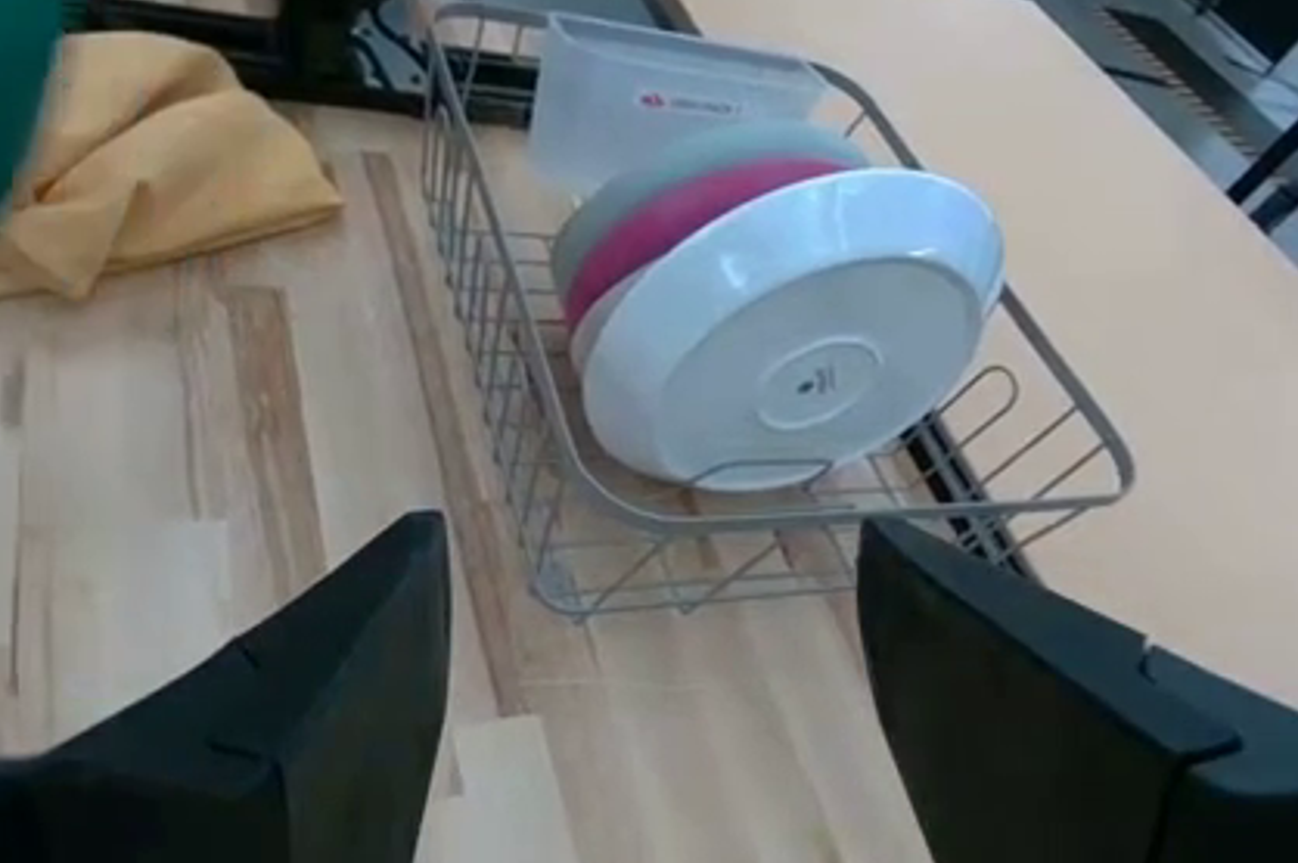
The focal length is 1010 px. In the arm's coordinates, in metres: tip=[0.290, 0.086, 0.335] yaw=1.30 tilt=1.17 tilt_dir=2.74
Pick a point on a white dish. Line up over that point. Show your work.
White dish: at (790, 336)
Spot straight below the gripper: below the picture
Error right in the picture: about 0.153 m
Error up in the picture: about 0.295 m
Picture right, in the arm's axes = (cos(yaw), sin(yaw)) = (cos(1.30), sin(1.30)) = (0.267, 0.964)
Picture up, in the arm's axes = (-sin(yaw), cos(yaw)) = (-0.964, 0.267)
Move = error right * picture right + error up * picture up = 0.153 * (0.267, 0.964) + 0.295 * (-0.964, 0.267) = (-0.244, 0.226) m
Goal = tip + move = (0.290, 0.086) + (-0.244, 0.226) = (0.046, 0.312) m
Distance to move = sqrt((-0.244)^2 + 0.226^2) = 0.333 m
Lined up before moving (within 0.02 m)? 0.333 >= 0.02, so no
